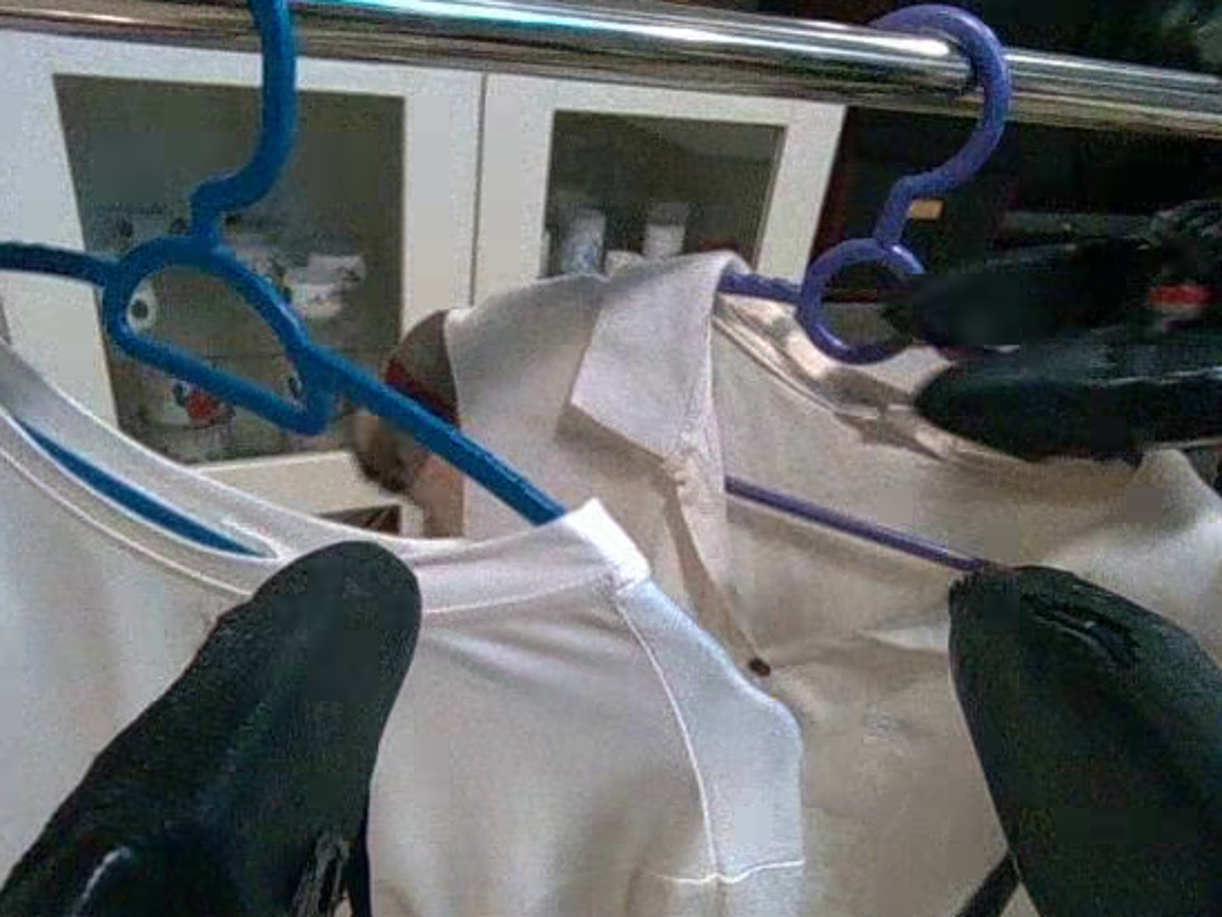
| width of the collar located at 648,350 in scene | 5 centimeters |
| more distant of the white garment located at 584,806 / the collar located at 648,350 | The collar |
| real length of the collar located at 648,350 | 7 centimeters |
